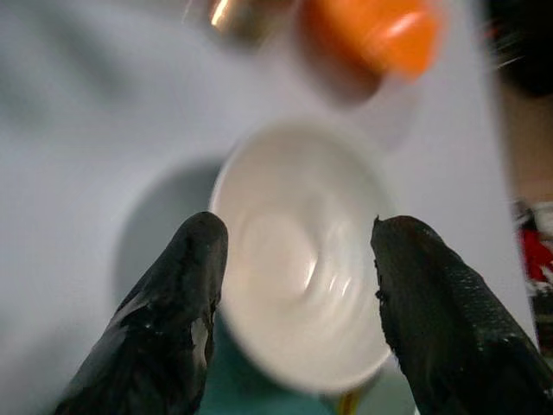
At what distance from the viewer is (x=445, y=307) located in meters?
0.06

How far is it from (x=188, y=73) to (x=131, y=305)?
200 mm

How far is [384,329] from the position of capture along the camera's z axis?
3.63 inches

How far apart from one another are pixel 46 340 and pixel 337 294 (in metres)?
0.16

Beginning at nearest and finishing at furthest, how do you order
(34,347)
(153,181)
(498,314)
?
(498,314), (34,347), (153,181)

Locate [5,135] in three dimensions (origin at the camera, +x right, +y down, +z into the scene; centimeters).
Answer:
(-13.1, -3.3, 16.9)

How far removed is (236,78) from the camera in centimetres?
25.2

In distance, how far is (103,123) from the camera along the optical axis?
0.639 feet

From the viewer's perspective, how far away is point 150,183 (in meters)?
0.20

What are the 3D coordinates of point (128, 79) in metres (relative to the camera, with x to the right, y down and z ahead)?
(-0.088, -0.073, 0.207)

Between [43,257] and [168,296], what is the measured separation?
0.452 feet

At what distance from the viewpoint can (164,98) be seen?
218 millimetres

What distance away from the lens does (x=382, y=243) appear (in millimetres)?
95

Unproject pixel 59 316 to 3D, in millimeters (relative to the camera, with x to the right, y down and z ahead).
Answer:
(-103, 53, 165)

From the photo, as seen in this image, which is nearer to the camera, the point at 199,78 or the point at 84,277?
the point at 84,277

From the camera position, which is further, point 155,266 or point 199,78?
point 199,78

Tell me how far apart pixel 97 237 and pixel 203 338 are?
13.8cm

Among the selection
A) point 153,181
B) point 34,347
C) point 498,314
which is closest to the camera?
point 498,314

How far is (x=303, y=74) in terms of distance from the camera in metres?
0.29

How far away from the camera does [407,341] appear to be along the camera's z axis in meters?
0.08

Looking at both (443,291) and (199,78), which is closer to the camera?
(443,291)

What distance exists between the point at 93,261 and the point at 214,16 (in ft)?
0.61

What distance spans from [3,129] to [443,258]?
0.650 ft
